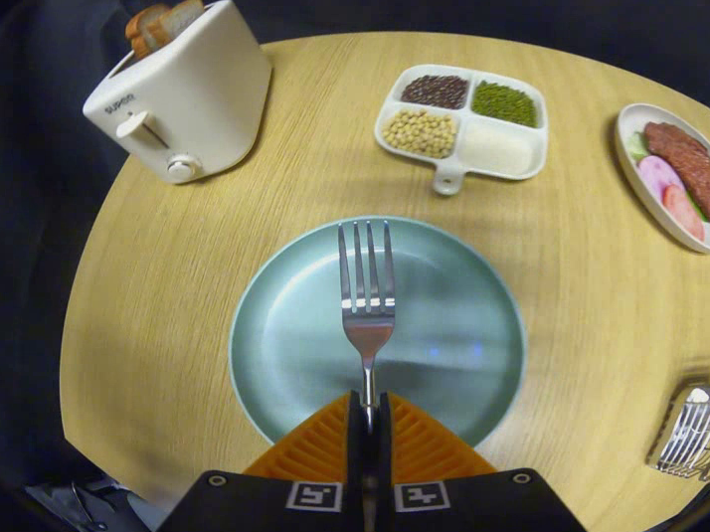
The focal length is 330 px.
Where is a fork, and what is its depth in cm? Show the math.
Location: (378, 325)
Edges: (344, 328), (394, 325)
Size in pixels = √((394 - 344)² + (328 - 325)²) = 50 px
Actual size ≈ 2.4 cm
Distance from the camera = focal length × actual size / size in pixels = 330 × 2.4 / 50 = 15.8 cm
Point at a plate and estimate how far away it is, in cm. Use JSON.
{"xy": [453, 353], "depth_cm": 22.2}
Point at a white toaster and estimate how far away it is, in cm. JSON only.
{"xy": [175, 101], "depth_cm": 20.0}
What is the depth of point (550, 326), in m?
0.223
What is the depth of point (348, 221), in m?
0.239
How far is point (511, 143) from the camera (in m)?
0.268
